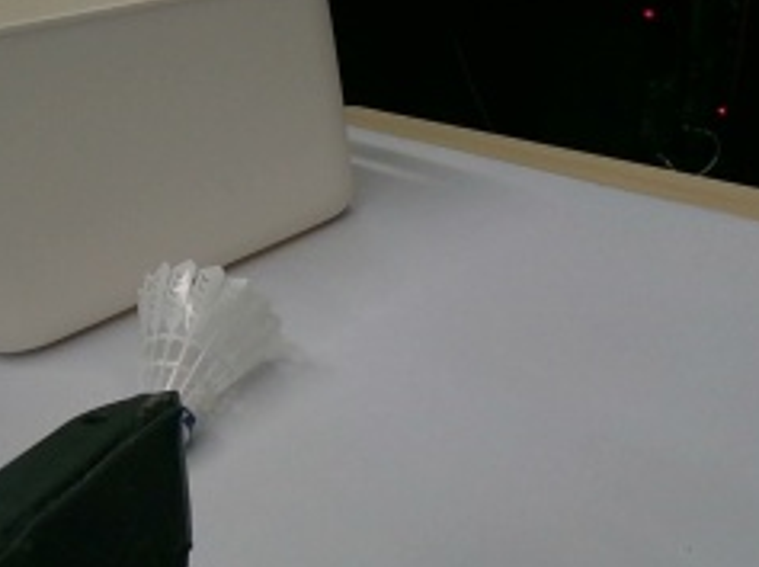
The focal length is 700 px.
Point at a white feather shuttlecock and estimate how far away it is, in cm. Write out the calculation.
Position in the image: (209, 321)
Edge pixels: (140, 384), (245, 280)
Span in pixels = √((245 − 140)² + (384 − 280)²) = 148 px
Actual span ≈ 6.0 cm
Distance from the camera = focal length × actual span ÷ span in pixels = 700 × 6.0 ÷ 148 = 28.4 cm
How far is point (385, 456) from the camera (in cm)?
27.1
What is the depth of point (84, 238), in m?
0.34
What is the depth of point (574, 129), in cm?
170.2
